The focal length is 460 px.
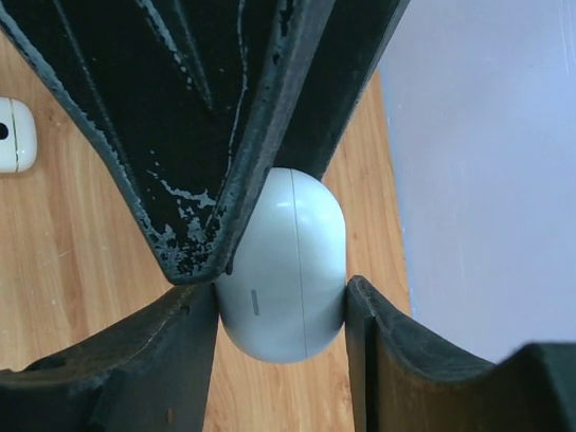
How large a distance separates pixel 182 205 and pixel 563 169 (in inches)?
20.27

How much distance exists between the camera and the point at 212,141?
0.074 meters

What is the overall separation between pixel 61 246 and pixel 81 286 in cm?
3.5

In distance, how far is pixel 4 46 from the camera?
34.8cm

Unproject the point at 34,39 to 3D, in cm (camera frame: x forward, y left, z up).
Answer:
(7.1, 3.9, 2.7)

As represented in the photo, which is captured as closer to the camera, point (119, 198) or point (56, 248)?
point (56, 248)

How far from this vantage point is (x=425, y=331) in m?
0.092

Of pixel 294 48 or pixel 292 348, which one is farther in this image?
pixel 292 348

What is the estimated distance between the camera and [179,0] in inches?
2.54

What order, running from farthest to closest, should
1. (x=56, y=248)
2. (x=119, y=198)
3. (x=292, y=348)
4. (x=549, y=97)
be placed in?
1. (x=549, y=97)
2. (x=119, y=198)
3. (x=56, y=248)
4. (x=292, y=348)

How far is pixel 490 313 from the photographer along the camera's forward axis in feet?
1.841

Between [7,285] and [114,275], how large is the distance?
78 millimetres

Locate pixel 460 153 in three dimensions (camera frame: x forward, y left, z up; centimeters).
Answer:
(57.1, -21.8, 8.0)

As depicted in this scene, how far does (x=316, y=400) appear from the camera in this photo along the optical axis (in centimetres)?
51.6

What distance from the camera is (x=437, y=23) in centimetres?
57.6

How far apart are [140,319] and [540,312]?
53.5cm

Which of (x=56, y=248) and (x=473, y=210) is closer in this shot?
(x=56, y=248)

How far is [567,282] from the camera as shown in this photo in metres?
0.492

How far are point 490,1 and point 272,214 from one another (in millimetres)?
533

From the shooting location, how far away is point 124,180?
82 mm

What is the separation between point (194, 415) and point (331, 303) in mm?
48

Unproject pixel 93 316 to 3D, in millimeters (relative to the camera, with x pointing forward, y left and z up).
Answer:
(370, 158, -81)

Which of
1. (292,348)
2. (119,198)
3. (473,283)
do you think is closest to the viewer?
(292,348)
